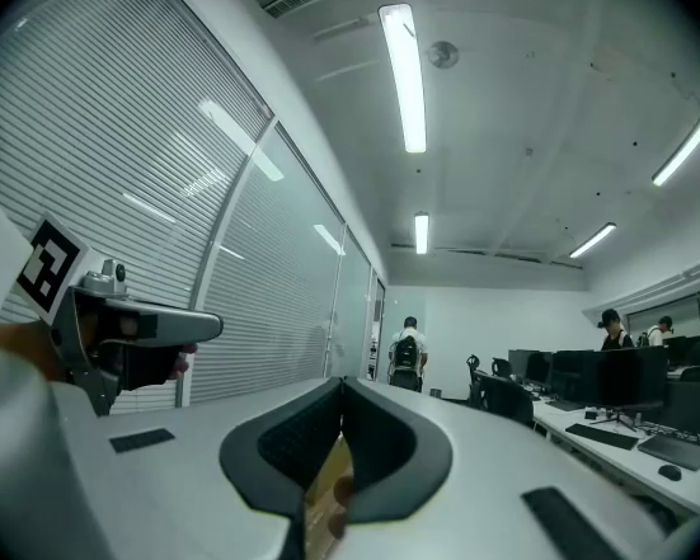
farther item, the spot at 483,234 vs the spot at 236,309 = spot at 483,234
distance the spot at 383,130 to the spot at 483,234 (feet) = 10.3
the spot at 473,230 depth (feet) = 12.2
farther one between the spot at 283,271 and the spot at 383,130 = spot at 383,130
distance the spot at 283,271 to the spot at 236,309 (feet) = 1.3
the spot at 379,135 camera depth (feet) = 7.4
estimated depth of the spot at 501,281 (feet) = 12.8
